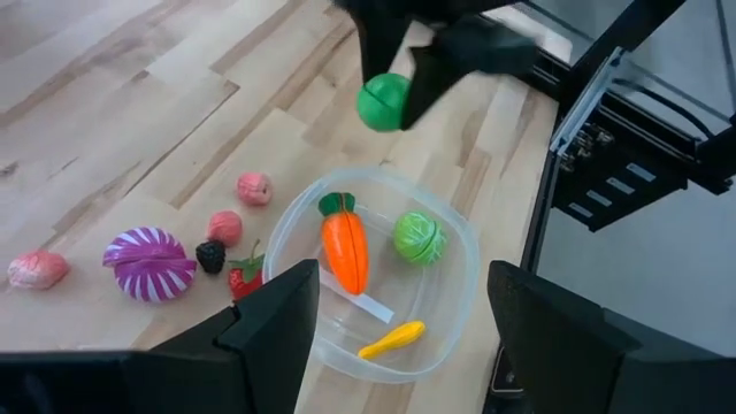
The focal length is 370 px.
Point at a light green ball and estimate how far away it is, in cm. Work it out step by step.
Position in the image: (419, 237)
Endpoints: (393, 238), (445, 238)
Apparent span = 445 - 393 = 52 px
Real span: about 4.7 cm
Depth = focal length * real span / apparent span = 370 * 4.7 / 52 = 33.4 cm
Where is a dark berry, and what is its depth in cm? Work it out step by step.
Position in the image: (212, 254)
Endpoints: (211, 239), (211, 274)
Apparent span = 274 - 239 = 35 px
Real span: about 2.8 cm
Depth = focal length * real span / apparent span = 370 * 2.8 / 35 = 29.6 cm
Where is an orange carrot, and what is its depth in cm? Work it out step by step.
Position in the image: (344, 250)
Endpoints: (338, 192), (349, 292)
Apparent span = sqrt((349 - 338)^2 + (292 - 192)^2) = 101 px
Real span: about 8.9 cm
Depth = focal length * real span / apparent span = 370 * 8.9 / 101 = 32.6 cm
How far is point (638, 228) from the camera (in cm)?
174.1
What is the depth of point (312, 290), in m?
0.094
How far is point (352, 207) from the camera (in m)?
0.342
